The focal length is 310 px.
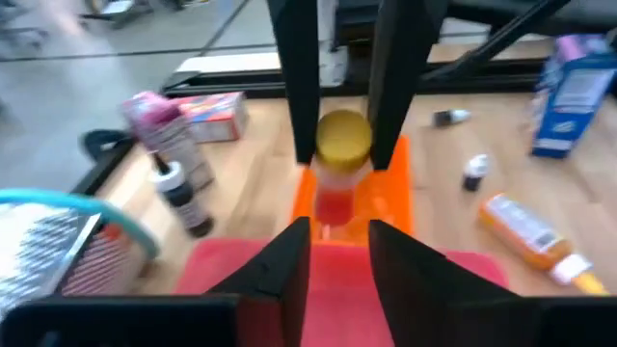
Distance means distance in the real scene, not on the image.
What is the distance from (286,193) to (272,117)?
0.17 meters

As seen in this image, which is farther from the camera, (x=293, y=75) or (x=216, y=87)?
(x=216, y=87)

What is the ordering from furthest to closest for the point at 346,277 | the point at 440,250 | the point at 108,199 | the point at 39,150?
the point at 39,150 → the point at 108,199 → the point at 440,250 → the point at 346,277

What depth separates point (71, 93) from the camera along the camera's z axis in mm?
2632

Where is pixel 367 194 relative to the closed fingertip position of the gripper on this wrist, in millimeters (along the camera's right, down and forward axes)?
(55, 1, 252)

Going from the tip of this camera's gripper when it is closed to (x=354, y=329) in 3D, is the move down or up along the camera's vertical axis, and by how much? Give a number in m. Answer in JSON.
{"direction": "down", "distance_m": 0.116}

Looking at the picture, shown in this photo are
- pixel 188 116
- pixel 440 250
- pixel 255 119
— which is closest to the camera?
pixel 440 250

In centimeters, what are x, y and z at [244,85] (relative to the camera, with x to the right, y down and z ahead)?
(-12.3, -16.8, 57.2)

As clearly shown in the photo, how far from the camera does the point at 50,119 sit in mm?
2381

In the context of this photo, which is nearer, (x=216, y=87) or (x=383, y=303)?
(x=383, y=303)

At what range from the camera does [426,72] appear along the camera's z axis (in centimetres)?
53.2

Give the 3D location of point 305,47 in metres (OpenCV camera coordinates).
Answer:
(-0.001, -0.032, 0.076)

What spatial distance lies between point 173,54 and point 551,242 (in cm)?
328.9

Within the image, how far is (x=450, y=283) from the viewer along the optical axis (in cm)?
6.3

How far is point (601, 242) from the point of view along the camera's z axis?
0.30 metres

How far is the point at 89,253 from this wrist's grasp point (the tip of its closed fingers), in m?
0.25

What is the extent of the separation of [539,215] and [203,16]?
3988mm

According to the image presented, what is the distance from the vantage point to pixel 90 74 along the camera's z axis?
2846mm

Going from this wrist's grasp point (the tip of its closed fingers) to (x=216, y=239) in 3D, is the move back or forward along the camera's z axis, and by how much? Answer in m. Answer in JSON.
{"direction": "forward", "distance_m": 0.168}

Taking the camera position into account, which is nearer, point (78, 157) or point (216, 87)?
point (216, 87)

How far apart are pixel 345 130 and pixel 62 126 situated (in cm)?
289.9

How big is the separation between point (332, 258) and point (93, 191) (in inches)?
14.33

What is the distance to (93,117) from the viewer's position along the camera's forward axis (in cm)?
232.7

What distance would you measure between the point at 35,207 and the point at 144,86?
270.9cm

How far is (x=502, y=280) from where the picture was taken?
22.3cm

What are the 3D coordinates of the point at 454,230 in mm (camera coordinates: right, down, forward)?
(153, 58, 332)

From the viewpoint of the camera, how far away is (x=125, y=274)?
0.29 metres
